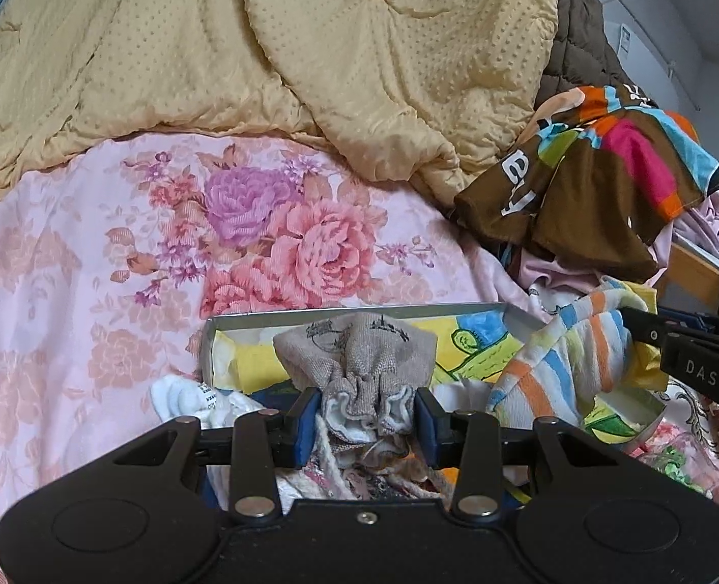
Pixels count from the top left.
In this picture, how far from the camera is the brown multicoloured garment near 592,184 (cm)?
47.7 cm
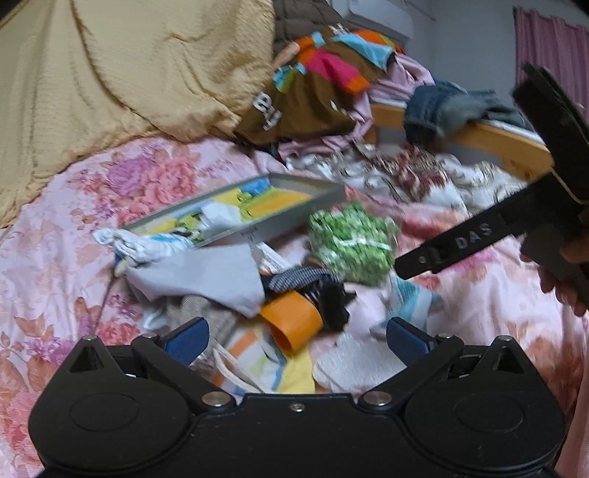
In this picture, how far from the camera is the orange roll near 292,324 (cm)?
23.7 cm
